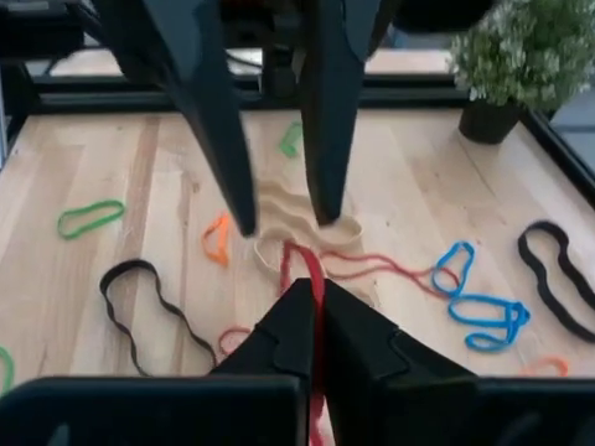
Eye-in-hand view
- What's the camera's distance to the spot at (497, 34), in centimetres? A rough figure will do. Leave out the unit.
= 45
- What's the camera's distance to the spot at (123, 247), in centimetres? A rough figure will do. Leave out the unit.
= 41
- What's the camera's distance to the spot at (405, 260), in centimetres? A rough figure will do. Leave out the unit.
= 43
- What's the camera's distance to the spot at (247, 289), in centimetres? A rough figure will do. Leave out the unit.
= 39
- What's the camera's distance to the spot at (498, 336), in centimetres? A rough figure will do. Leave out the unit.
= 38
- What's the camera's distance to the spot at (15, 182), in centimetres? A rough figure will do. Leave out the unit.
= 46
